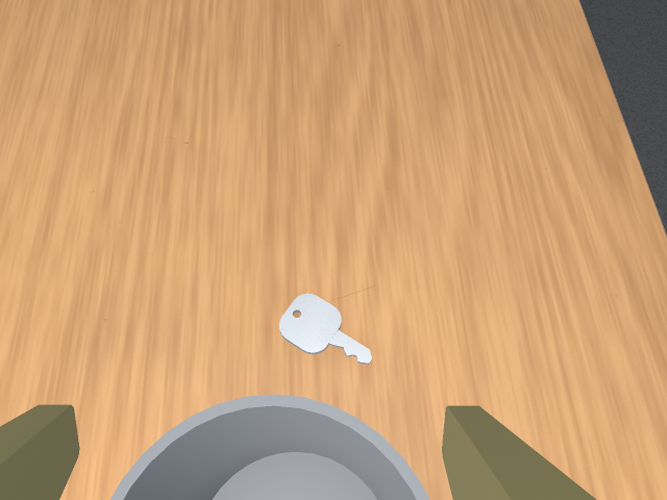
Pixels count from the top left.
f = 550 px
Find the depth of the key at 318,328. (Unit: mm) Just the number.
255
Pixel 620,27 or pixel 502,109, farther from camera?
pixel 620,27
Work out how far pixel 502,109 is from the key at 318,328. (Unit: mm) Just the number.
167
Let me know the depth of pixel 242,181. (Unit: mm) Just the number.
296
